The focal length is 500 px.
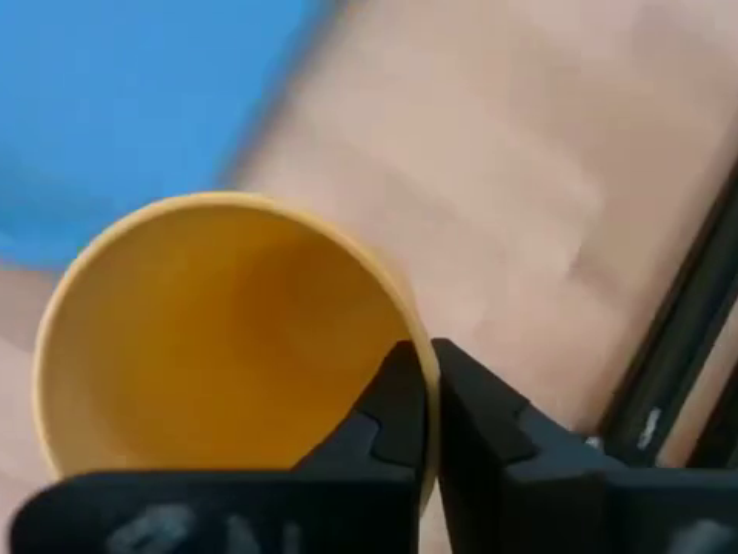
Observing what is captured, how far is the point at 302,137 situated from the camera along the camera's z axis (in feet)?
0.685

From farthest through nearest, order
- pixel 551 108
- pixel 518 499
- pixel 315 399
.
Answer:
pixel 551 108
pixel 315 399
pixel 518 499

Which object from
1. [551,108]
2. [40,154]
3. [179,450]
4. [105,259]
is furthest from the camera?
[551,108]

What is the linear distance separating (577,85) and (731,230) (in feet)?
0.334

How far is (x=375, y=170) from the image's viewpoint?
21.4cm

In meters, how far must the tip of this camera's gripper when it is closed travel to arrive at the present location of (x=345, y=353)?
0.049

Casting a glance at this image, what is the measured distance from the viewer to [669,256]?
0.766 ft

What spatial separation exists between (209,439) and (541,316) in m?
0.160

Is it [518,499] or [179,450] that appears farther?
[179,450]

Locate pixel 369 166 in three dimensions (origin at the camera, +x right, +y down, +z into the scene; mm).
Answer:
(0, -47, 213)

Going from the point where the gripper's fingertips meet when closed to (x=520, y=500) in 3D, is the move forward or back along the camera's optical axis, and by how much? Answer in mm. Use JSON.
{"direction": "back", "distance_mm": 56}

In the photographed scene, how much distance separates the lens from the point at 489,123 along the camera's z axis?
0.220 metres

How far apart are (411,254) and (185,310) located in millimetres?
115

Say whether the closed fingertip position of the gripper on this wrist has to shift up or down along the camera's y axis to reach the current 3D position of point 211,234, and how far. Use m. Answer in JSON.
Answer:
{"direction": "up", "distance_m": 0.028}

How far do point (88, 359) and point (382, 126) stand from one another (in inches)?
5.99

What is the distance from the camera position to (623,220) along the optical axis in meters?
0.230

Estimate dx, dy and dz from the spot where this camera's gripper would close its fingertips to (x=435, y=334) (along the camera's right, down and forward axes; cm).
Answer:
(1.6, 0.7, 11.1)

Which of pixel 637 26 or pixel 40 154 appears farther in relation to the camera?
pixel 637 26

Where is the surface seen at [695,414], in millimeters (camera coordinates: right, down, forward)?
(163, 69, 240)

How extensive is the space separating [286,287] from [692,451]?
0.225m

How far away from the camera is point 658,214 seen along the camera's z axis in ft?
0.762

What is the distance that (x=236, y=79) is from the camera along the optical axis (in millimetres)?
196

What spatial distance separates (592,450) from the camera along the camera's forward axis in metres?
0.061

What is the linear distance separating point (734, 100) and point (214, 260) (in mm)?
259

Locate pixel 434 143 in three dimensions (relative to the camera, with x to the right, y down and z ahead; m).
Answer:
(0.029, -0.058, 0.217)

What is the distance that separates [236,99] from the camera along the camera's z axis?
0.638ft

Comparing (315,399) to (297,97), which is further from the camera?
(297,97)
